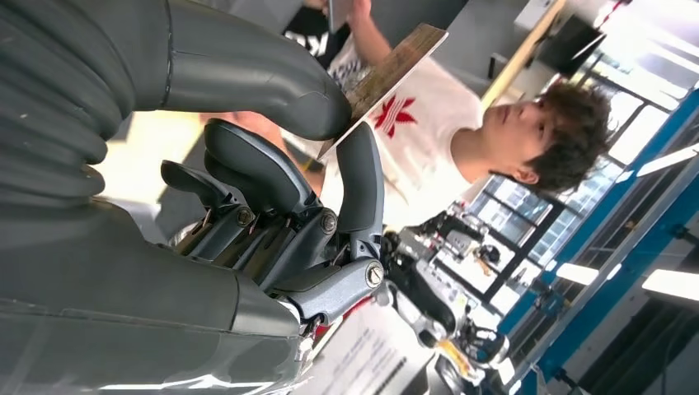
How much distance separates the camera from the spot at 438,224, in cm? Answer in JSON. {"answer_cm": 459}
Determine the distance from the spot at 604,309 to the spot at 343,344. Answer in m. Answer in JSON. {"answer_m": 4.40}
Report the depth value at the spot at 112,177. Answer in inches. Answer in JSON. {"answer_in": 21}
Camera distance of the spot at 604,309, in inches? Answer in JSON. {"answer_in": 150}
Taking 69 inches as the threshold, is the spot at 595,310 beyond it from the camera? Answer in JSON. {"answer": true}
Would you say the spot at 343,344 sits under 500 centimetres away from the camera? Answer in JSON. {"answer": false}
